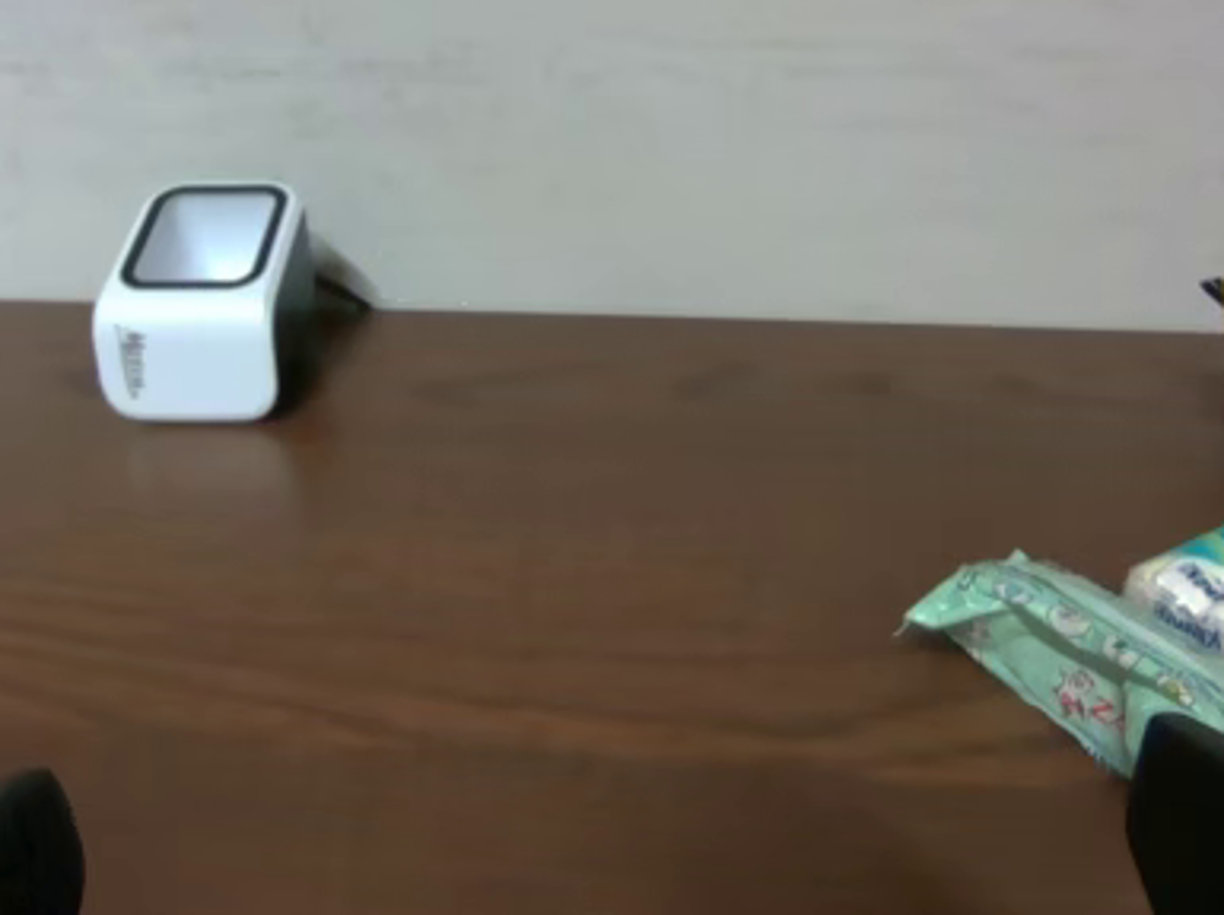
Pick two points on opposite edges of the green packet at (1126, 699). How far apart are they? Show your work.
Physical size ~ 4.3 cm
Edge pixels: (1094, 754), (1167, 631)
Apparent size = sqrt((1167 - 1094)**2 + (754 - 631)**2) = 143 px
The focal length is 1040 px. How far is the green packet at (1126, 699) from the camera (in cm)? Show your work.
Distance from the camera = focal length * physical size / apparent size = 1040 * 4.3 / 143 = 31.3 cm
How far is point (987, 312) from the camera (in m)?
0.582
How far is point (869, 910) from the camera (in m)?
0.272
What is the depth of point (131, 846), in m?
0.293
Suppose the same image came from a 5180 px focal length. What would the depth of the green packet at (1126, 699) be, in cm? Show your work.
Distance from the camera = focal length * physical size / apparent size = 5180 * 4.3 / 143 = 155.8 cm
